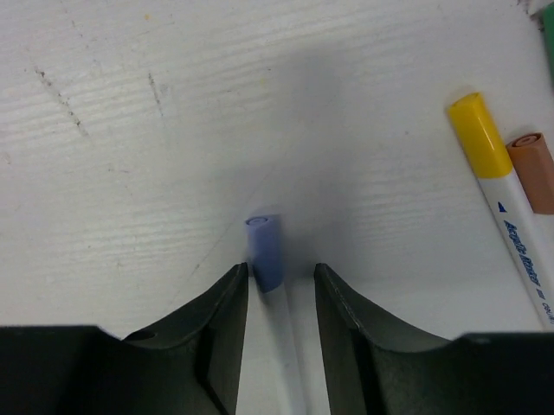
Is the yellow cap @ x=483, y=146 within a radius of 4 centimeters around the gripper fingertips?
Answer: no
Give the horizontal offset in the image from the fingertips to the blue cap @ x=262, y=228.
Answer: Best guess: 0.8 centimeters left.
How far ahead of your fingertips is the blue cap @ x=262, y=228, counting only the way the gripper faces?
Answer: About 0.5 centimeters, forward only.
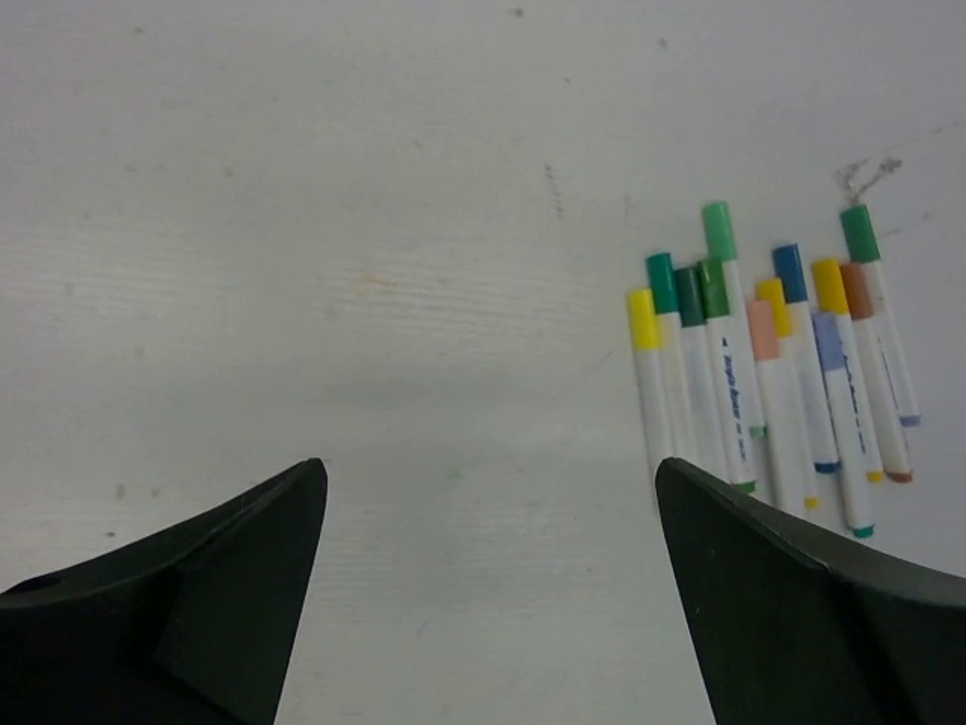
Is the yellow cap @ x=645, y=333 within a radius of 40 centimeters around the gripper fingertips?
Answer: yes
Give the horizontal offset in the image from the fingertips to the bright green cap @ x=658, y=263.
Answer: Best guess: 8.4 centimeters right.
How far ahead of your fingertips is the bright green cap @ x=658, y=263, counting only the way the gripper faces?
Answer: About 15.3 centimeters, forward only.
